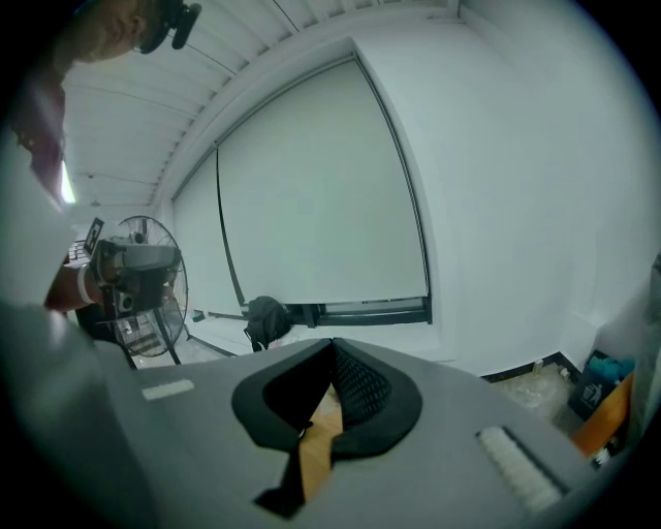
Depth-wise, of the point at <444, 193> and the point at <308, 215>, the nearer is the point at <444, 193>.
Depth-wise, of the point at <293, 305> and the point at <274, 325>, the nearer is the point at <274, 325>.
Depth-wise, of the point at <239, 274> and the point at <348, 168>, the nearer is the point at <348, 168>.
